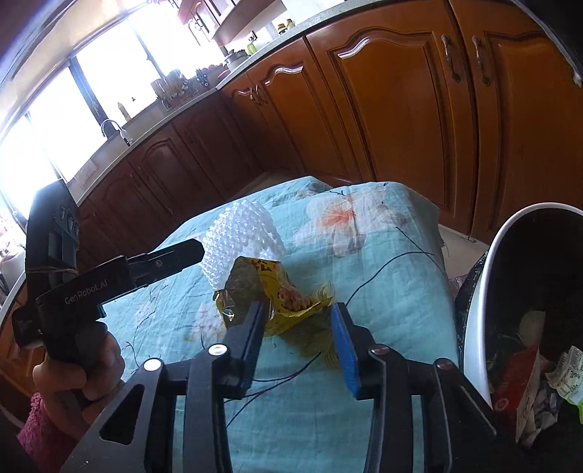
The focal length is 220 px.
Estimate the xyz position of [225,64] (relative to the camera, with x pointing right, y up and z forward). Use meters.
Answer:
(-0.518, 1.348, 1.159)

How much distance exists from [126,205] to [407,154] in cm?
140.6

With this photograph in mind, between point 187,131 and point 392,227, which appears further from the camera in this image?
point 187,131

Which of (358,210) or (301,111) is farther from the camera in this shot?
(301,111)

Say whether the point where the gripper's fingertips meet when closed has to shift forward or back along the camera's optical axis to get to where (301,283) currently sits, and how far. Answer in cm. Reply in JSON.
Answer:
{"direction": "forward", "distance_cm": 4.1}

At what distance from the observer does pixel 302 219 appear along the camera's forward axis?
0.23 meters

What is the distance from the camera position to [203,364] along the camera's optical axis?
0.07 metres

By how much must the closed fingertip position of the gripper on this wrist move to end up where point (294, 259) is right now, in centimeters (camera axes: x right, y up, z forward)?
(-0.2, 2.8, 6.1)

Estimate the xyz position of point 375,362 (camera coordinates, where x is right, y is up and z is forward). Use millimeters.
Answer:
(29, -42, 72)

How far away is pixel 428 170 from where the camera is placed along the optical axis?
51.9 centimetres

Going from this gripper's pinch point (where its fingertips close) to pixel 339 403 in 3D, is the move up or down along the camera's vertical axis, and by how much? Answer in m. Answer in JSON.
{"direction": "down", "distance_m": 0.049}

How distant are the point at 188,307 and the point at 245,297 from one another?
0.402 feet

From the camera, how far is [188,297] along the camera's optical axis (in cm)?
22.4

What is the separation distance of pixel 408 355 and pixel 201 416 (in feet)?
0.34

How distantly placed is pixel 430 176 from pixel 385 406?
64.4 centimetres

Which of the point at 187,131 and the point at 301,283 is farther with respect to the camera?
the point at 187,131

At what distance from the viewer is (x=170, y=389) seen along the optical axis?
6.1 centimetres

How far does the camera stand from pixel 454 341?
95mm

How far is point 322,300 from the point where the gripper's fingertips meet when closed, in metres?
0.02

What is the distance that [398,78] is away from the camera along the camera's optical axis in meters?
0.37

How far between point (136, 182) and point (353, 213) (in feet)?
4.32

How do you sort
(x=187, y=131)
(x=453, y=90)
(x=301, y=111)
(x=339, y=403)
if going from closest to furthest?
(x=339, y=403) < (x=453, y=90) < (x=301, y=111) < (x=187, y=131)

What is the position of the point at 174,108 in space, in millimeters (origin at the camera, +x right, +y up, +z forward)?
(-855, 991, 1179)

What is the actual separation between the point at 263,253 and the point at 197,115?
1305 mm

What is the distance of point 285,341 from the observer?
14.4 centimetres

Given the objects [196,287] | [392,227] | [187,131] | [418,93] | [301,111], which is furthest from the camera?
[187,131]

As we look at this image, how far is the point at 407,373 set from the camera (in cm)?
6.3
